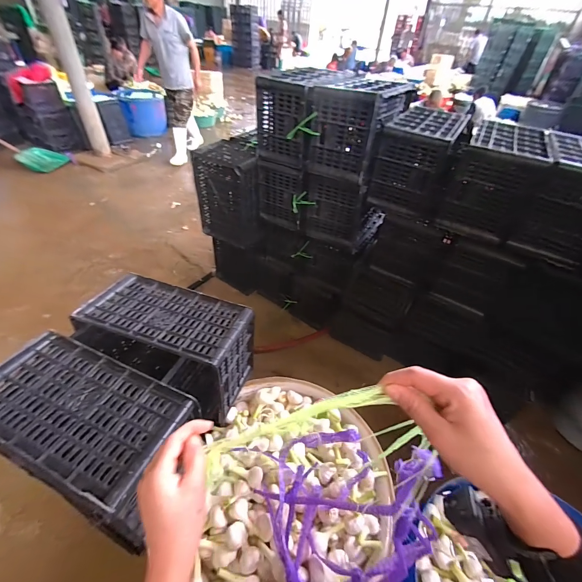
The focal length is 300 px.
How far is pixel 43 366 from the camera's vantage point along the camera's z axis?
2.210ft

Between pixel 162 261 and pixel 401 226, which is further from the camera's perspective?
pixel 162 261

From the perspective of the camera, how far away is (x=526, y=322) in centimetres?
110.6

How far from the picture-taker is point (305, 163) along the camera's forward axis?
1178 millimetres

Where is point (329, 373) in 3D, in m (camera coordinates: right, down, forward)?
(0.225, 0.479, 1.744)

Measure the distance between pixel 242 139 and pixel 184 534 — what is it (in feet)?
5.214

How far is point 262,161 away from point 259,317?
95.7 cm

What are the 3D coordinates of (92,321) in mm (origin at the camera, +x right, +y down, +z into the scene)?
(-518, 79, 780)

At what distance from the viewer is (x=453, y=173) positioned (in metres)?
1.075

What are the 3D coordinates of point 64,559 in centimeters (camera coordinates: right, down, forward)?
(-77.3, 91.7, 102.1)

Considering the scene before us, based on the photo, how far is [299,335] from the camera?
5.790 ft

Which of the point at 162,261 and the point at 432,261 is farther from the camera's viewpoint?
the point at 162,261

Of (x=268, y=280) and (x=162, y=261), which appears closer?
(x=268, y=280)

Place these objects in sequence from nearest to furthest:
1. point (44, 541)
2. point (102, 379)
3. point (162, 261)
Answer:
1. point (102, 379)
2. point (44, 541)
3. point (162, 261)

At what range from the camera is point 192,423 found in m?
0.325

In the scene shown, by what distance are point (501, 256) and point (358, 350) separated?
0.823m

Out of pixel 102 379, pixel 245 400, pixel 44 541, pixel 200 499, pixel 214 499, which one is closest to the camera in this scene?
pixel 200 499

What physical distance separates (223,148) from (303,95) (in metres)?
0.599

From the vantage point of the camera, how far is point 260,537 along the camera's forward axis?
0.696 meters

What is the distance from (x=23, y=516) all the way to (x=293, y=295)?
1400 millimetres

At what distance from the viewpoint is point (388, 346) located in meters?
1.510

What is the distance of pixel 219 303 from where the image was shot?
0.878 metres

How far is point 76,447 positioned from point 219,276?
1468 millimetres
